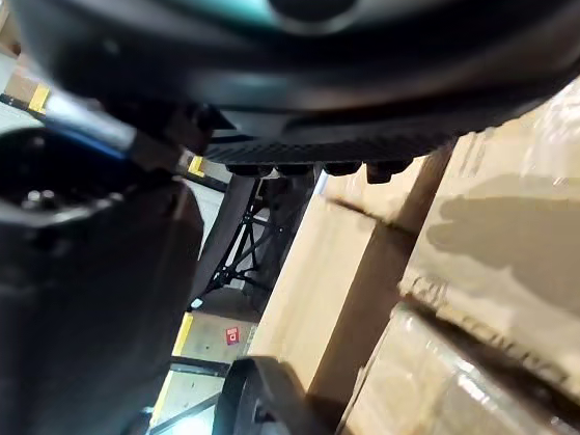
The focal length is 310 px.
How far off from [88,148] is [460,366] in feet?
0.52

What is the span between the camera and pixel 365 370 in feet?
0.62

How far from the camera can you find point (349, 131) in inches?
2.54

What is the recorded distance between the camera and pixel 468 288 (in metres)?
0.15

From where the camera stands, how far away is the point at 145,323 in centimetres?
6.3

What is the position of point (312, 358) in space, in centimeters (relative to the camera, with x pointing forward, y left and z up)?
(24.1, -1.8, -11.1)

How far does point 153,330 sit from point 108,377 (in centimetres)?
1.1

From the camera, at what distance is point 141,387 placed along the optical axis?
70 millimetres

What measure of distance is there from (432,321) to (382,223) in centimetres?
8.6

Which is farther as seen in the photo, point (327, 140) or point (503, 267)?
point (503, 267)

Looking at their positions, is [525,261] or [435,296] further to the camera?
[435,296]

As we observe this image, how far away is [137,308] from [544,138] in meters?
0.17

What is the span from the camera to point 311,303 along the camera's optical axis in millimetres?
272

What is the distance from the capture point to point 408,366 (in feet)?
0.53

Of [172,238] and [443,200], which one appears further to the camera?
[443,200]

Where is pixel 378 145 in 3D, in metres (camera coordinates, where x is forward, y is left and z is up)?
(0.071, -0.020, 0.016)

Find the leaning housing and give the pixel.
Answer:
(265, 424)

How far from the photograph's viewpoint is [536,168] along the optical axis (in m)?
0.14
